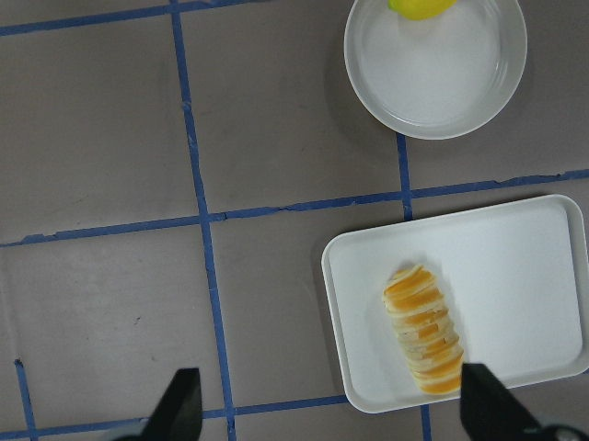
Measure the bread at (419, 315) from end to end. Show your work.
True size ~ 14.6 cm
Endpoints: (402, 270), (449, 391)
Apparent size = sqrt((449 - 402)**2 + (391 - 270)**2) = 130 px
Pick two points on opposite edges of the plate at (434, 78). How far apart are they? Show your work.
True size ~ 19.5 cm
Endpoints: (347, 69), (523, 69)
Apparent size = 523 - 347 = 176 px
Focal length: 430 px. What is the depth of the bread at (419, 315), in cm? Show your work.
Distance from the camera = focal length * true size / apparent size = 430 * 14.6 / 130 = 48.3 cm
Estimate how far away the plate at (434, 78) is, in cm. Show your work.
Distance from the camera = focal length * true size / apparent size = 430 * 19.5 / 176 = 47.6 cm
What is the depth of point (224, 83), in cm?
48.4
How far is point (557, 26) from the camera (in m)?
0.479
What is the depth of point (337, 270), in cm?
50.3
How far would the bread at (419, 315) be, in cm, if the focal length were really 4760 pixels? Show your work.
Distance from the camera = focal length * true size / apparent size = 4760 * 14.6 / 130 = 534.6 cm
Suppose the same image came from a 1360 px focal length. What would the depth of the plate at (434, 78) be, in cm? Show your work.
Distance from the camera = focal length * true size / apparent size = 1360 * 19.5 / 176 = 150.7 cm
